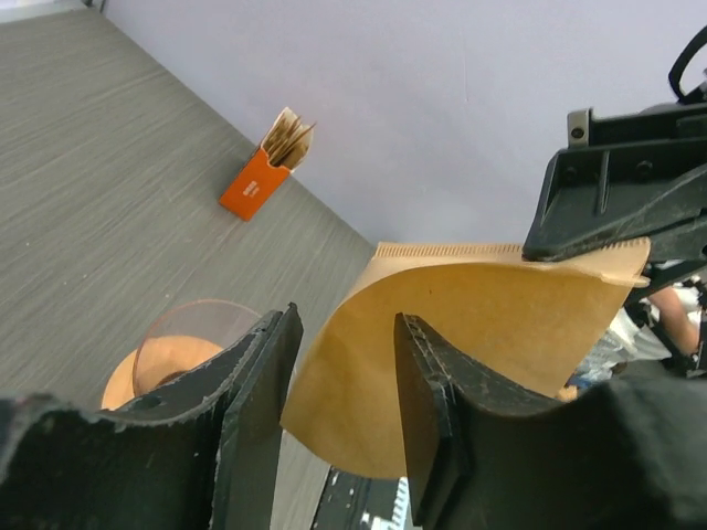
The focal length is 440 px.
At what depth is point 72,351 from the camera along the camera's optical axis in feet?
1.431

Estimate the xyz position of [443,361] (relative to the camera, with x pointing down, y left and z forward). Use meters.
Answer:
(0.021, -0.020, 0.096)

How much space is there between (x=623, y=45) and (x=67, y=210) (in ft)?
2.529

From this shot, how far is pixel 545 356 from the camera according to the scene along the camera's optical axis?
0.166m

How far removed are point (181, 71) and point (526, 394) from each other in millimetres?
881

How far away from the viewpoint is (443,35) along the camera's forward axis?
65.9 centimetres

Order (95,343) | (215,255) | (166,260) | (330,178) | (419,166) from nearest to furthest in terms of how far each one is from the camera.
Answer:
(95,343) → (166,260) → (215,255) → (419,166) → (330,178)

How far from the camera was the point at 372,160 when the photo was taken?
81.2 centimetres

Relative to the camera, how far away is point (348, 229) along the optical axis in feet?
2.781

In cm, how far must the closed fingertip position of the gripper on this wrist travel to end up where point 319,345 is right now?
2.1

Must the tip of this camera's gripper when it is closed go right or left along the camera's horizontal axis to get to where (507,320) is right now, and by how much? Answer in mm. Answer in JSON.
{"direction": "right", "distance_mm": 62}

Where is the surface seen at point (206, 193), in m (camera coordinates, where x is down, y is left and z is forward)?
(-0.113, 0.228, 0.664)

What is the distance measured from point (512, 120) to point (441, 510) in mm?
732

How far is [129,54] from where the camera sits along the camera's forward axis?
72.6 centimetres

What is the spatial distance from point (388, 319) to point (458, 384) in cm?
8.3

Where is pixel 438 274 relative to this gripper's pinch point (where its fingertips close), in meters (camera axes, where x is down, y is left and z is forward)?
(-0.016, -0.035, 0.014)

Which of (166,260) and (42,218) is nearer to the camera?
(42,218)

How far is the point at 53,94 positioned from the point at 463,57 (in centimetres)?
59.4

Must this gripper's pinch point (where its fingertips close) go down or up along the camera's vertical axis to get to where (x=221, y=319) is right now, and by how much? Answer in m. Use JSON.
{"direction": "down", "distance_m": 0.023}

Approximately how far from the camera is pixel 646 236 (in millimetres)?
170

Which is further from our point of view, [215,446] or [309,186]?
[309,186]

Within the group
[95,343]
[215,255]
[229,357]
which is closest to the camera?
[229,357]

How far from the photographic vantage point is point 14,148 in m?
0.512

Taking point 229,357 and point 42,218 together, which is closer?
point 229,357

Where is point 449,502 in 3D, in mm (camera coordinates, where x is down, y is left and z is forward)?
(40, -16, 73)

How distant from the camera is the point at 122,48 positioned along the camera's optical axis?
2.372 feet

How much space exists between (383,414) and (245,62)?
2.470 feet
